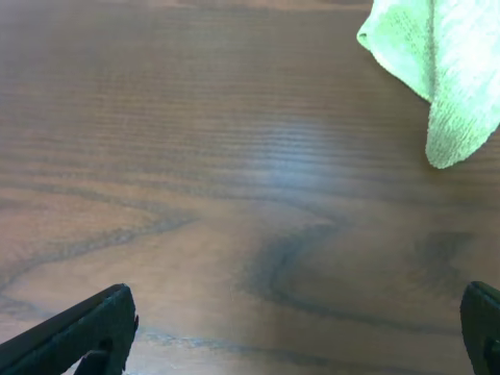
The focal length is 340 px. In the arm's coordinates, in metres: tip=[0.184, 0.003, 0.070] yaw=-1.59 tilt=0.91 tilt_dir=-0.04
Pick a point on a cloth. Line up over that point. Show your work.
Cloth: pixel (489, 56)
Where the gripper would land: (289, 332)
Offset right in the picture ≈ 0.108 m
Offset up in the picture ≈ 0.136 m
Picture right, in the arm's axes = (cos(yaw), sin(yaw)) = (cos(-1.59), sin(-1.59)) = (-0.019, -1.000)
Picture up, in the arm's axes = (-sin(yaw), cos(yaw)) = (1.000, -0.019)
Move = offset right * picture right + offset up * picture up = 0.108 * (-0.019, -1.000) + 0.136 * (1.000, -0.019) = (0.134, -0.111) m
New position = tip + move = (0.184, 0.003) + (0.134, -0.111) = (0.318, -0.108) m
Length of the move = sqrt(0.134^2 + (-0.111)^2) = 0.174 m
Lined up before moving (within 0.02 m)? 0.174 >= 0.02, so no
